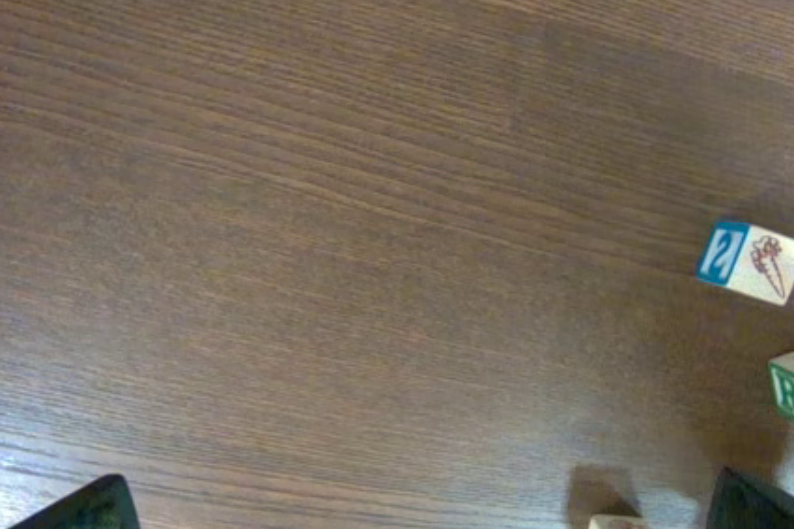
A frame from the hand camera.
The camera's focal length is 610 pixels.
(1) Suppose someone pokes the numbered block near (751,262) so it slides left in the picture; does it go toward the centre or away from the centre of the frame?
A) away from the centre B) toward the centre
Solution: B
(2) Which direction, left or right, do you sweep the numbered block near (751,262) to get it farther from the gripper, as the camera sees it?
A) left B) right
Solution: B
